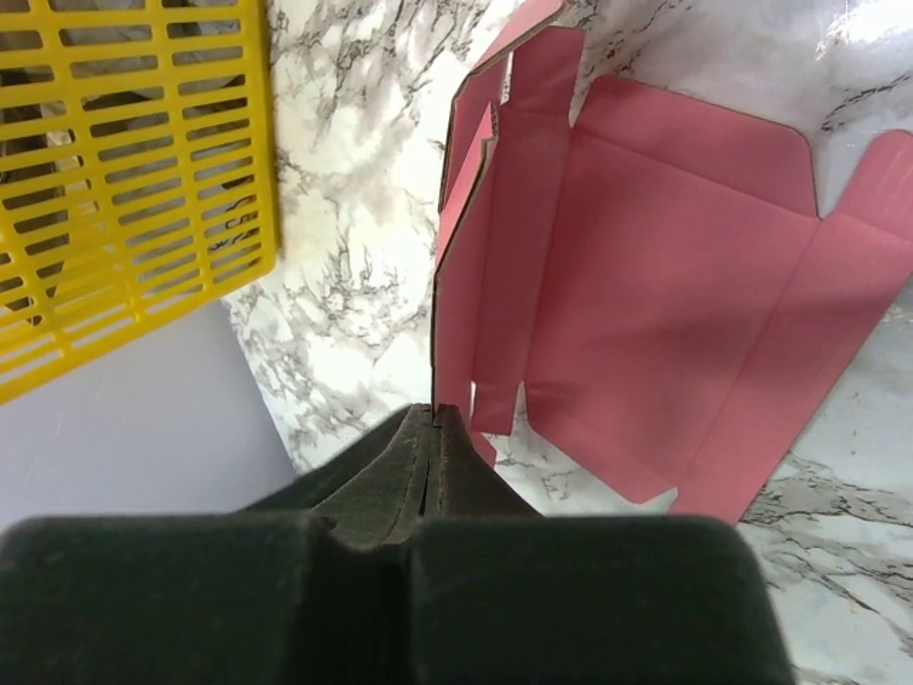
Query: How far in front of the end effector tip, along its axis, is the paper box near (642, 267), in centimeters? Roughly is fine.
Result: Looks like 6 cm.
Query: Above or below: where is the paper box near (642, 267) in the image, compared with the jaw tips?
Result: The paper box near (642, 267) appears above the jaw tips in the image.
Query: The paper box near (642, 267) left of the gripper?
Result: No.
